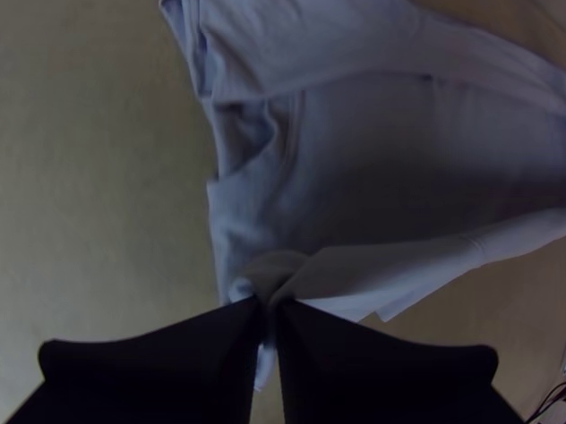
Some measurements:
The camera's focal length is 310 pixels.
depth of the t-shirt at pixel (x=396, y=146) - 24 cm
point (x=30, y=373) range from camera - 17 cm
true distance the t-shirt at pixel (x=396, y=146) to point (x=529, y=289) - 27 cm
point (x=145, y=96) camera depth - 20 cm
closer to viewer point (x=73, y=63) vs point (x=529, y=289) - point (x=73, y=63)
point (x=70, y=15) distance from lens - 18 cm
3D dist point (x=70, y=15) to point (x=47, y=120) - 10 cm
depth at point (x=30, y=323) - 17 cm
